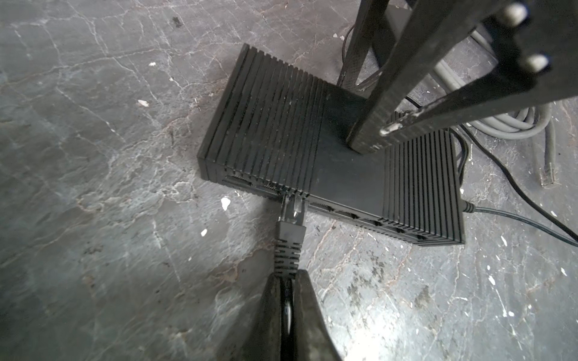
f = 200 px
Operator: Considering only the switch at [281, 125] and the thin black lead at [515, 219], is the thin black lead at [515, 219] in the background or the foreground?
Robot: The background.
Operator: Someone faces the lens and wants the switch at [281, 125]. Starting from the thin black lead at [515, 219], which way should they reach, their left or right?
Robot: Right.
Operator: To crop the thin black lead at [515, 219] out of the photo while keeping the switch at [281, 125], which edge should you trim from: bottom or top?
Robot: Bottom.
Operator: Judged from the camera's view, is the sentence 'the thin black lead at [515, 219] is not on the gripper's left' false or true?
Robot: True.
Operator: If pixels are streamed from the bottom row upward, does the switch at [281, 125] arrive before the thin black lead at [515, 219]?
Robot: No.
